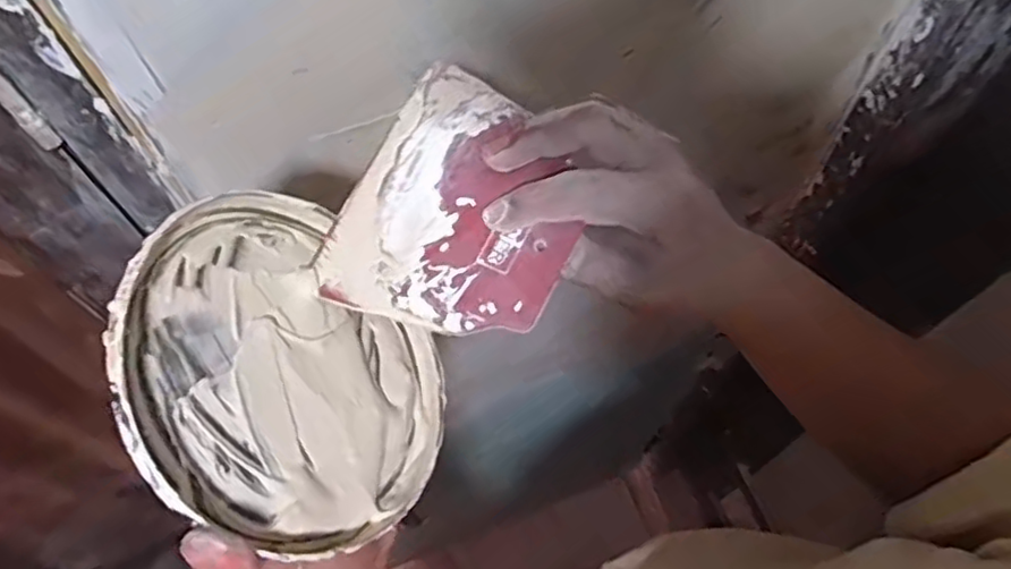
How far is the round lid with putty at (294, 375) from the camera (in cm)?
29.8
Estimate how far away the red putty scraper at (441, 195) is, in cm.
32.0
